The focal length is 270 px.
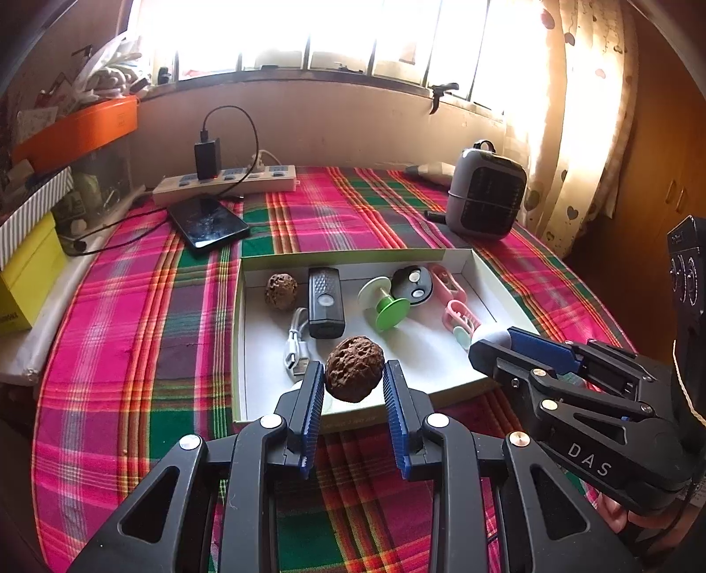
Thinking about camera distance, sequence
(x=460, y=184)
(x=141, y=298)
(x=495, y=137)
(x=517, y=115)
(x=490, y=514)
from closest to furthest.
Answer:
(x=490, y=514) < (x=141, y=298) < (x=460, y=184) < (x=517, y=115) < (x=495, y=137)

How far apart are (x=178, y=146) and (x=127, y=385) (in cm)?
50.3

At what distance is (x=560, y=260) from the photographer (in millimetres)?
398

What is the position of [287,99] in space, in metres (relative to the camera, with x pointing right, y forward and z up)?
(-0.134, 0.436, 0.412)

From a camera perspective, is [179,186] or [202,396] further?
[179,186]

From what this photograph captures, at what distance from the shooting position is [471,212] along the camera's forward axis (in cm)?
34.4

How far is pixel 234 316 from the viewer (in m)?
0.171

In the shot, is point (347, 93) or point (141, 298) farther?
point (347, 93)

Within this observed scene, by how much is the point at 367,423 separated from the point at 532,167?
583mm

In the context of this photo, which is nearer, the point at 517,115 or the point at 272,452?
the point at 272,452

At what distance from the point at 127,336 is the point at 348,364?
211 mm

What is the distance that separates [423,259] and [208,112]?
0.515 metres

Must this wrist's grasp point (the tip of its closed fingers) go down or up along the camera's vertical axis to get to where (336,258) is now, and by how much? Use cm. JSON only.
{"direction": "up", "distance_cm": 7.2}

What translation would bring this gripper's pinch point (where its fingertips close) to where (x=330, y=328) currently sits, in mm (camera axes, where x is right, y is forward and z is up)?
(-16, 68, 14)

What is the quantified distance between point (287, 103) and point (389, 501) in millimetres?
632

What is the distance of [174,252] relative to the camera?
26.7 cm

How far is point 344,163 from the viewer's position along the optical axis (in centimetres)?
56.9

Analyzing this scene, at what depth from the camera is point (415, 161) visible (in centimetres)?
60.5

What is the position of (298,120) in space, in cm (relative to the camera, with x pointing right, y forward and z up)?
(-11.3, 47.6, 37.7)

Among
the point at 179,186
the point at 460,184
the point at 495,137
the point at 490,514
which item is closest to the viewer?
the point at 490,514

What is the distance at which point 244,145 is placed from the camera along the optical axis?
47.4 centimetres

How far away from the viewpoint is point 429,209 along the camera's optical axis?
0.440 meters

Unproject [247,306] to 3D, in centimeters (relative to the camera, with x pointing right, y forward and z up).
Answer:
(-9.1, 22.4, -0.5)

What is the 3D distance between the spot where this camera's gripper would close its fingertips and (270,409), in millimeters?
72

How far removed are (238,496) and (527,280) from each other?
1.282 ft

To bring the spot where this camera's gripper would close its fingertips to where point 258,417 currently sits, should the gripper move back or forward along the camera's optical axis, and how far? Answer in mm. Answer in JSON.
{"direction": "forward", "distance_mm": 25}

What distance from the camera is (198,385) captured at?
167 millimetres
